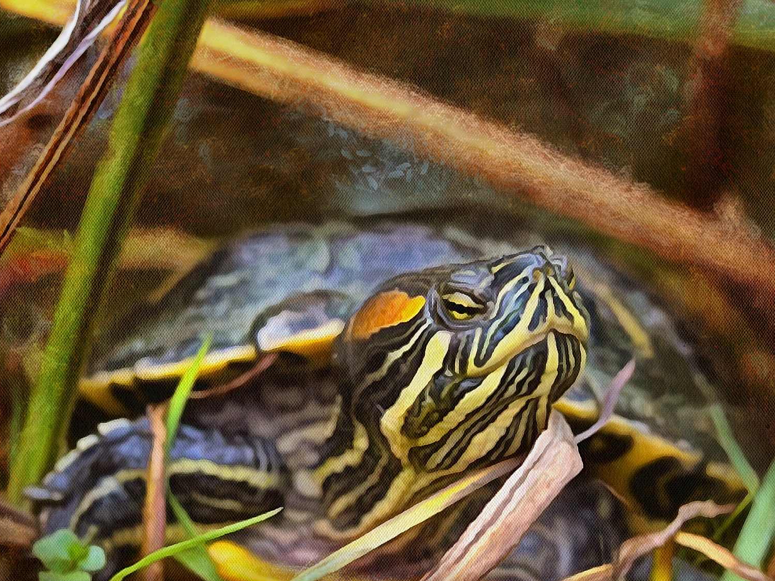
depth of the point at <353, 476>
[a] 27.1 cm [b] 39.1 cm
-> a
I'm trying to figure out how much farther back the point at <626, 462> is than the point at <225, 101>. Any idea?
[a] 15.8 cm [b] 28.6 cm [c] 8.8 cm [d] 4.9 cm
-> d
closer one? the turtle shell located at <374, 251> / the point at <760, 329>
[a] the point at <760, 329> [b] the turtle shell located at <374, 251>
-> a
